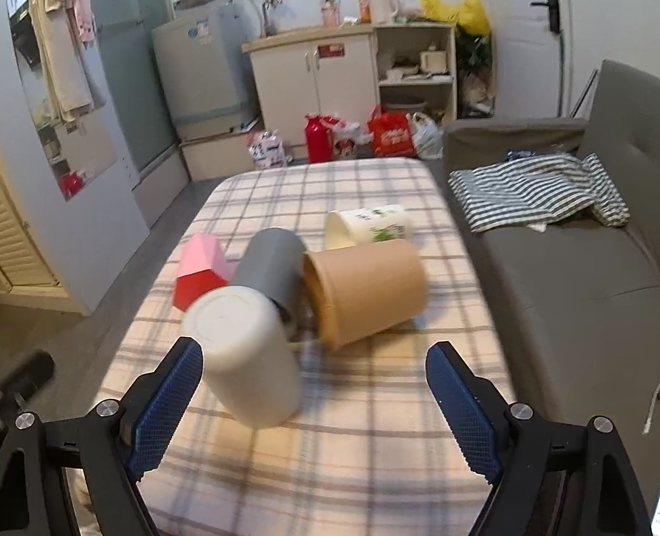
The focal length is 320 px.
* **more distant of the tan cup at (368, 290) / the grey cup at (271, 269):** The grey cup
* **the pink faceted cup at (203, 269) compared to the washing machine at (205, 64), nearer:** The pink faceted cup
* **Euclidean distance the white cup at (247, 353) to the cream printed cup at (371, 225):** 195 mm
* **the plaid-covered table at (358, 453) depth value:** 211 mm
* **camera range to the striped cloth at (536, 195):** 725 mm
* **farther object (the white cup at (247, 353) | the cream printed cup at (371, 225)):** The cream printed cup
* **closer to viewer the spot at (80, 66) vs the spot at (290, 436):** The spot at (290, 436)
